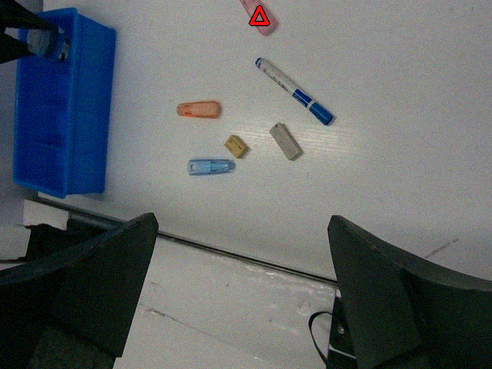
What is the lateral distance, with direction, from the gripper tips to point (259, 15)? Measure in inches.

right 0.5 inches

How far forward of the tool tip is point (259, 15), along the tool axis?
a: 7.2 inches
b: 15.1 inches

b

